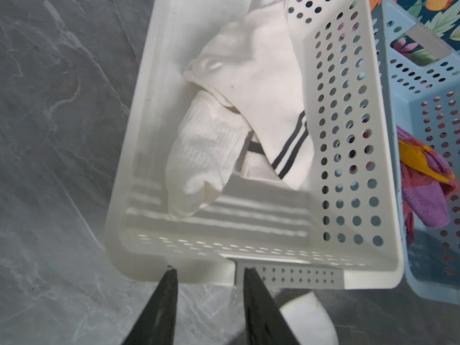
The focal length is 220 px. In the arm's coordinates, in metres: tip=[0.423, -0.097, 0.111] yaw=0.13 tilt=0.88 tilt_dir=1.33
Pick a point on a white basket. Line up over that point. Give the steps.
White basket: pixel (128, 163)
Where the gripper would land: (204, 275)
Offset right in the image ~ -0.040 m
Offset up in the image ~ 0.048 m
Image right, in the arm's axes = (cos(yaw), sin(yaw)) = (cos(0.13), sin(0.13)) = (0.992, 0.130)
Image up, in the arm's axes = (-sin(yaw), cos(yaw)) = (-0.130, 0.992)
Move = offset right * image right + offset up * image up = -0.040 * (0.992, 0.130) + 0.048 * (-0.130, 0.992) = (-0.046, 0.042) m
Goal = tip + move = (0.423, -0.097) + (-0.046, 0.042) = (0.377, -0.055) m
Distance to move = sqrt((-0.046)**2 + 0.042**2) = 0.062 m
Lined up already (within 0.02 m)? 0.062 >= 0.02, so no
